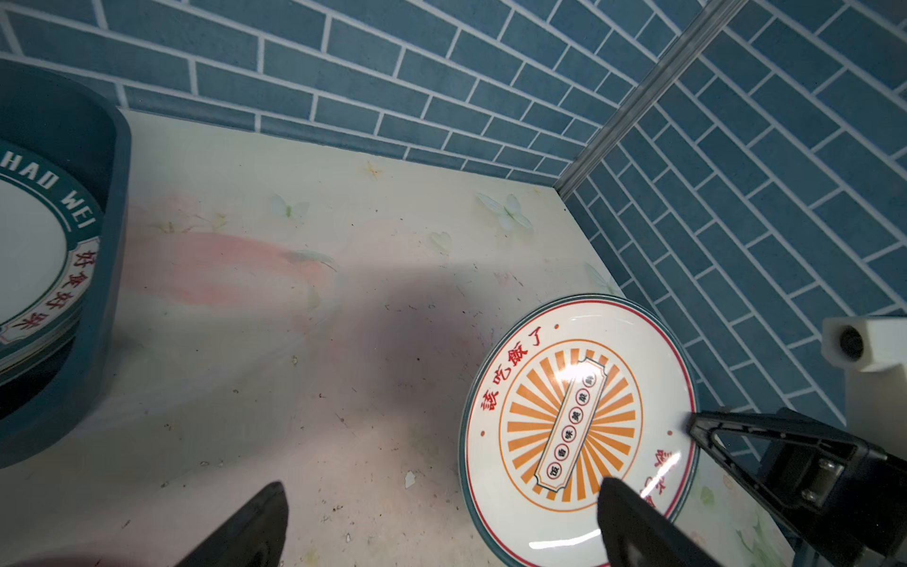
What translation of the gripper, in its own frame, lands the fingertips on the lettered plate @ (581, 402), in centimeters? Right by 9.4 cm, down by 5.6 cm and forward by 9.8 cm
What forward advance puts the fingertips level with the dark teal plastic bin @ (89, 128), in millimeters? 208 mm
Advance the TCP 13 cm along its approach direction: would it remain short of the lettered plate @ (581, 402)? No
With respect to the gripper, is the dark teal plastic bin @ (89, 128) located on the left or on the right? Left
